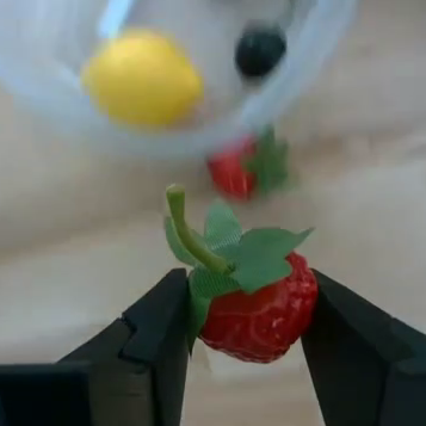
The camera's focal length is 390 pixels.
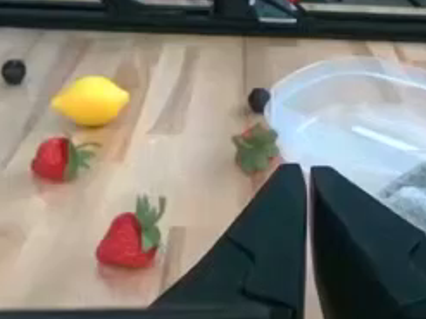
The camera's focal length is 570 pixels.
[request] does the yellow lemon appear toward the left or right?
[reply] left
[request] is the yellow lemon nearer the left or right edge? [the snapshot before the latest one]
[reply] left
